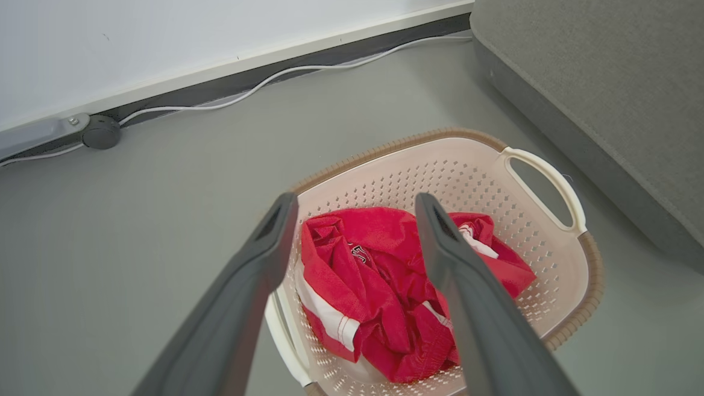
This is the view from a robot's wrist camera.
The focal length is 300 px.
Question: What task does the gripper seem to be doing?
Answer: Probably handling laundry, either picking it up or putting it down

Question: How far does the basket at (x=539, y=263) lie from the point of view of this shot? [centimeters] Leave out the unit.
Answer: 30.7

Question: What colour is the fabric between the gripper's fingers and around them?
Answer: Red with some white parts

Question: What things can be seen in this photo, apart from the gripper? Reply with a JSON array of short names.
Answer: ["laundry basket", "cloth item", "cable", "floor", "wall", "grey upholstered furniture"]

